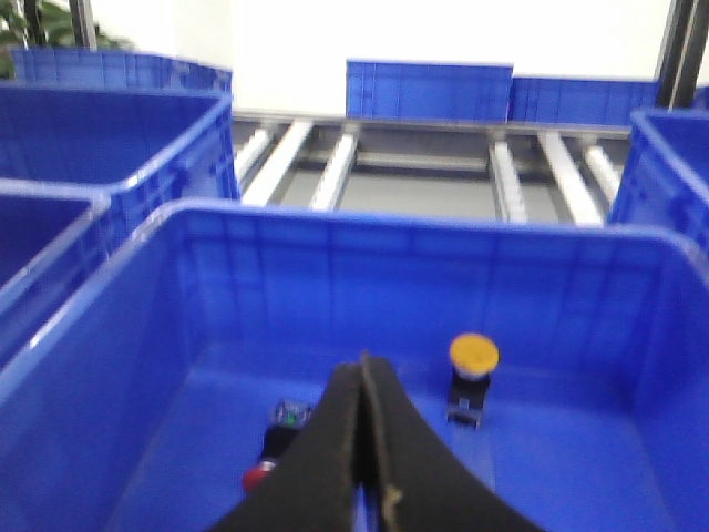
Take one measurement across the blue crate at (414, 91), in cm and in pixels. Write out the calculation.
True size: about 41.7 cm
Edges: (347, 89), (509, 94)
Size in pixels = sqrt((509 - 347)^2 + (94 - 89)^2) = 162 px
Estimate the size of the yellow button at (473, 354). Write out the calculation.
True size: about 3.8 cm
Edges: (450, 354), (499, 354)
Size in pixels = 499 - 450 = 49 px
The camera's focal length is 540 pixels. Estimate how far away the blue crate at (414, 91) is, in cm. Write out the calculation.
Depth = focal length * true size / size in pixels = 540 * 41.7 / 162 = 139.0 cm
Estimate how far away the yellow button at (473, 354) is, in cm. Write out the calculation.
Depth = focal length * true size / size in pixels = 540 * 3.8 / 49 = 41.9 cm
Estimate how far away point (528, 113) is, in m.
1.71
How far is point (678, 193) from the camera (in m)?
0.55
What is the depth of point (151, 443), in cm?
44.7
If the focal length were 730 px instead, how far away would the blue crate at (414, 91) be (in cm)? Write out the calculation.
Depth = focal length * true size / size in pixels = 730 * 41.7 / 162 = 187.9 cm
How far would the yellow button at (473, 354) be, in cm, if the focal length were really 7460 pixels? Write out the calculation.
Depth = focal length * true size / size in pixels = 7460 * 3.8 / 49 = 578.5 cm
